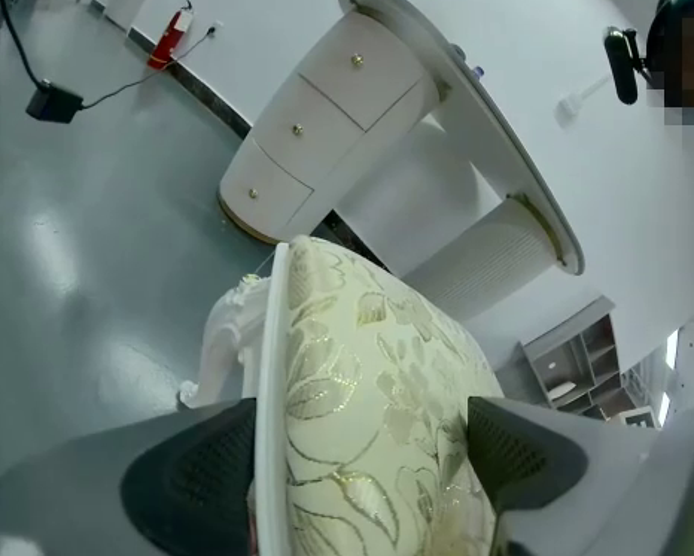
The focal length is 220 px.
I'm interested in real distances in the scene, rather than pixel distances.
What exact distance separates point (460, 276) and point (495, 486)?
69.2 centimetres

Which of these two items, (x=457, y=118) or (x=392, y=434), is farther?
(x=457, y=118)

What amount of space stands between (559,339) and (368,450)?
5.100 ft

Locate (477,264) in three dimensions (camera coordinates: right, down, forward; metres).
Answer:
(0.410, -0.047, 0.645)

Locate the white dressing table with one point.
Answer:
(379, 79)

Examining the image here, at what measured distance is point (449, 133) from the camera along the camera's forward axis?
852 millimetres

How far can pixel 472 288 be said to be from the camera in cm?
66.2

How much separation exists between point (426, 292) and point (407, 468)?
720 mm

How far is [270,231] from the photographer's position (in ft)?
2.371

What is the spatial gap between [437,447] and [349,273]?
10.0cm

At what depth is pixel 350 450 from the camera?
2.73 inches

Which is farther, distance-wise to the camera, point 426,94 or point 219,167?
point 219,167

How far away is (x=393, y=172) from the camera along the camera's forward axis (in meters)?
1.002

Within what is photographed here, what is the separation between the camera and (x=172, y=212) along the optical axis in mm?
560

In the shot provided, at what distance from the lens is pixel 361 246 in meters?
1.188

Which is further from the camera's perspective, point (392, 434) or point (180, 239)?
point (180, 239)

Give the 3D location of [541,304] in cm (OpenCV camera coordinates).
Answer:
(110.1, 13.8, 101.3)

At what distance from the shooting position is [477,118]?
0.490m
